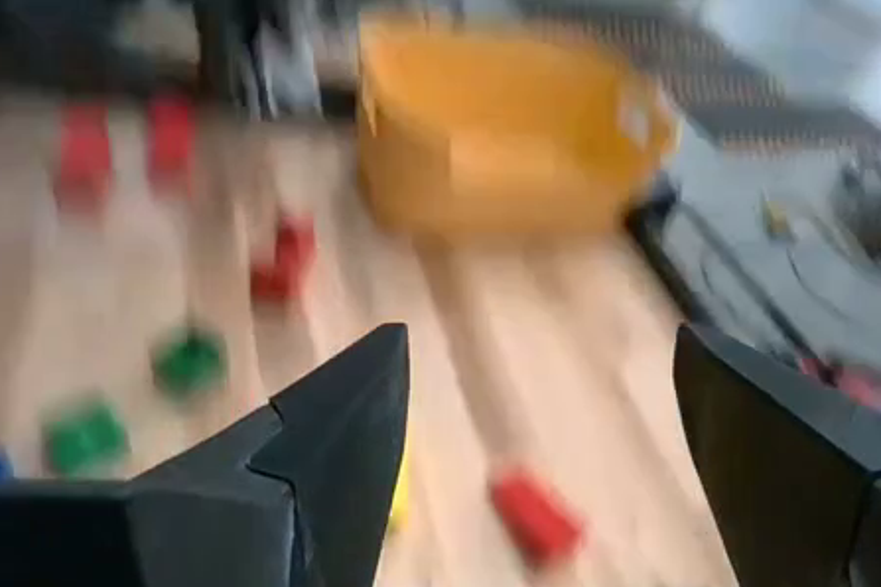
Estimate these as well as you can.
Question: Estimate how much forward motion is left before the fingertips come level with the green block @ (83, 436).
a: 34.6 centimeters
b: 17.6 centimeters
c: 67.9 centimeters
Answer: b: 17.6 centimeters

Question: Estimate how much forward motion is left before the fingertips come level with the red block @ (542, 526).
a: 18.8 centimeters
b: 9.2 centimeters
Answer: a: 18.8 centimeters

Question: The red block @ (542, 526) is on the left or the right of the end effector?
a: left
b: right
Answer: b: right

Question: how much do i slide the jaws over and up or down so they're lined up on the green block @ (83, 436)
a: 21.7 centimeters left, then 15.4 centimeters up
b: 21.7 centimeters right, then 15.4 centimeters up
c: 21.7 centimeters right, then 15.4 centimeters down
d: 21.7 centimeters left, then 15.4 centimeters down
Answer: d: 21.7 centimeters left, then 15.4 centimeters down

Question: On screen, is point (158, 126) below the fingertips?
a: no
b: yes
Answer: a: no

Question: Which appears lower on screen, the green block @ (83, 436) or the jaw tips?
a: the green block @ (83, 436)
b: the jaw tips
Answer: a: the green block @ (83, 436)

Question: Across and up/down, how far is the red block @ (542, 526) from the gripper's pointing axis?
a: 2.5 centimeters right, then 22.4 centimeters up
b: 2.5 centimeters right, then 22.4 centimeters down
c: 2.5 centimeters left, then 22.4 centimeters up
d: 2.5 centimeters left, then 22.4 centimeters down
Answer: b: 2.5 centimeters right, then 22.4 centimeters down

